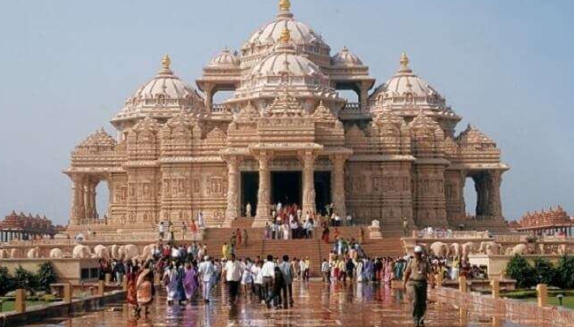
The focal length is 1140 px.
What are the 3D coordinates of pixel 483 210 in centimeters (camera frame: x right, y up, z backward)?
(1354, -326, -7889)

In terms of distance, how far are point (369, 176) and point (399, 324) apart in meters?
48.1

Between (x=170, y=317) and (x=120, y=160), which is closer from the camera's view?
(x=170, y=317)

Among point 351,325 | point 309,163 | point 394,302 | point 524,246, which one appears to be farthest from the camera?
point 309,163

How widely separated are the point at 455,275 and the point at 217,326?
20.9 m

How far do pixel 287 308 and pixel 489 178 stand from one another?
51735 millimetres

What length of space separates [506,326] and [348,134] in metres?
49.1

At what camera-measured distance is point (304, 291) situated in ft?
121

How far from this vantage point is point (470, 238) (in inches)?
2319

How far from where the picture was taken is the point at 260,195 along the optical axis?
6443 cm

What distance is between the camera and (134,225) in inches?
2819

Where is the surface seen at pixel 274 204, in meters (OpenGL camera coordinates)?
(-0.76, -2.54, -70.49)

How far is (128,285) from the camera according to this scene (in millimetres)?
27329

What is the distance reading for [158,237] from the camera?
5820 centimetres

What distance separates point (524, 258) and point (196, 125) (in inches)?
1358

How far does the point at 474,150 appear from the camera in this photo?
76777mm

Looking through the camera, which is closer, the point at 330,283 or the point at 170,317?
the point at 170,317

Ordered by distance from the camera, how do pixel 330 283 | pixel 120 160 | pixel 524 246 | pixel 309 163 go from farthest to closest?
1. pixel 120 160
2. pixel 309 163
3. pixel 524 246
4. pixel 330 283

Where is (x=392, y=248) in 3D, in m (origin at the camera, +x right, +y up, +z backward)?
(5.18, -4.20, -56.34)

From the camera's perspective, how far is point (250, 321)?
23974mm

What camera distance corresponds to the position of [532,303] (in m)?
24.6

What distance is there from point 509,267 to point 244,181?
3437 centimetres

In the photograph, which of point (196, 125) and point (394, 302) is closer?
point (394, 302)
